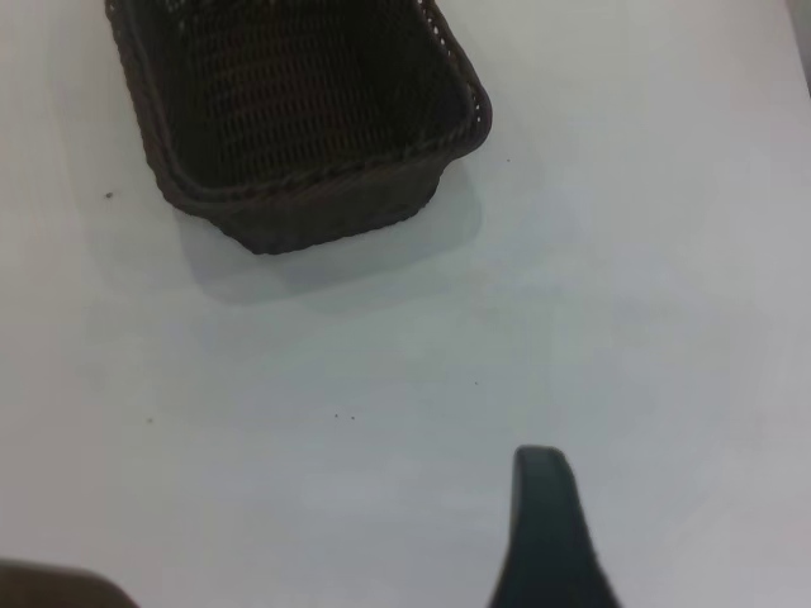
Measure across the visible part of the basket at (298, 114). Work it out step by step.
Real span ≈ 19.8 cm
Opposite edges: (140, 127), (491, 127)
Apparent span = 491 - 140 = 351 px
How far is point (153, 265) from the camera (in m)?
0.503
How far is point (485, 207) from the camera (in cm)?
54.5
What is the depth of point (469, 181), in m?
0.556
